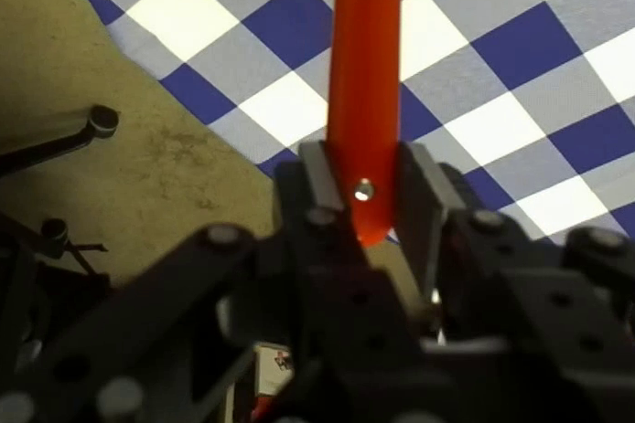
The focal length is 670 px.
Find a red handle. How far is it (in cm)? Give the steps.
Position in the image: (365, 54)
Endpoints: (331, 61), (398, 63)
Size in pixels = sqrt((398 - 331)**2 + (63 - 61)**2) = 67 px
True size ~ 1.6 cm
Depth = focal length * true size / size in pixels = 670 * 1.6 / 67 = 16.0 cm
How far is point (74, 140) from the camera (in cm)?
136.7
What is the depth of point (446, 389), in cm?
7.8
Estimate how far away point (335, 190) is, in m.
0.14
